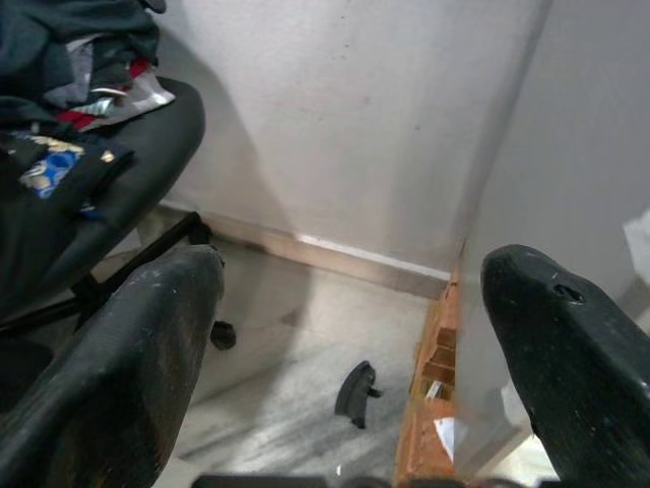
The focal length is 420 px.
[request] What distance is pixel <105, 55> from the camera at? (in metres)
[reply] 0.543m.
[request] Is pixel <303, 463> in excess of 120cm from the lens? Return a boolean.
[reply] False
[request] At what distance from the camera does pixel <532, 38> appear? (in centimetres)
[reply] 53.2cm.
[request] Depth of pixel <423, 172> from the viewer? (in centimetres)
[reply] 73.2cm.
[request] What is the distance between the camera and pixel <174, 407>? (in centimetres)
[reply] 7.5cm.
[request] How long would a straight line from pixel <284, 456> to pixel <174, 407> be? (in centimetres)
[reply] 73.9cm.
